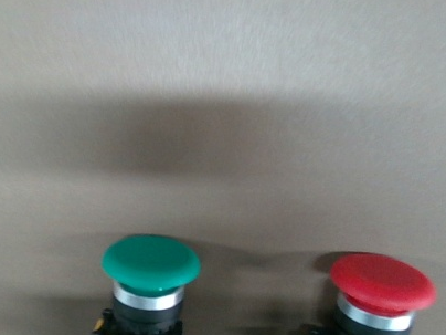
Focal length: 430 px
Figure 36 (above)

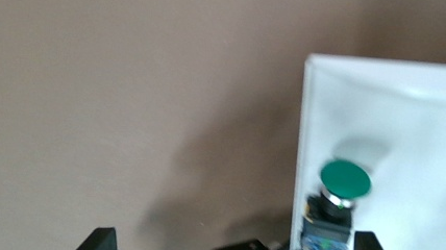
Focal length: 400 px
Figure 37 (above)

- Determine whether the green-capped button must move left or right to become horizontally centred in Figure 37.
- Left
